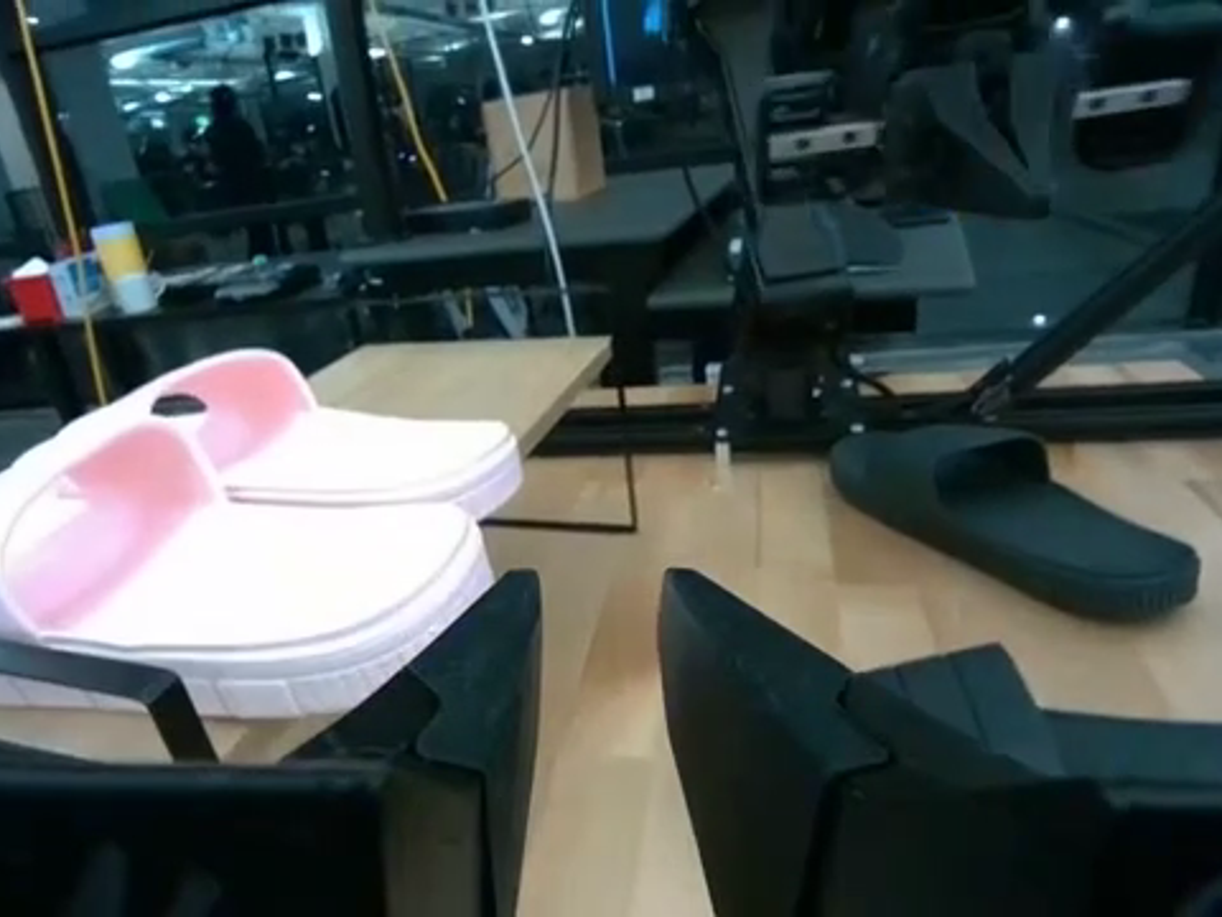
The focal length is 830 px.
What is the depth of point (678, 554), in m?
0.571
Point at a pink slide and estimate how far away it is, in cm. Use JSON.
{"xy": [278, 599], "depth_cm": 23.9}
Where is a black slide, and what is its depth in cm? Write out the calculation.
Position in the image: (953, 482)
Endpoints: (861, 433), (1195, 595)
Size in pixels = sqrt((1195 - 861)**2 + (595 - 433)**2) = 371 px
True size ~ 22.5 cm
Depth = focal length * true size / size in pixels = 830 * 22.5 / 371 = 50.3 cm
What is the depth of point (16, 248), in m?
3.667
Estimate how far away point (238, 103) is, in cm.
329.2
